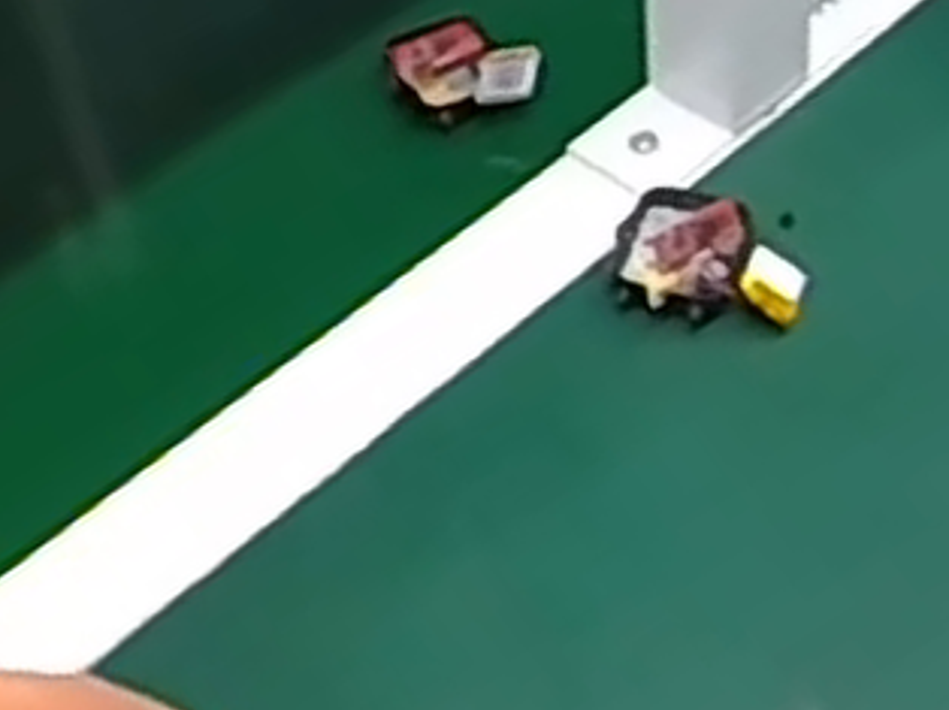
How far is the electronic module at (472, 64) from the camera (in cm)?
68.4
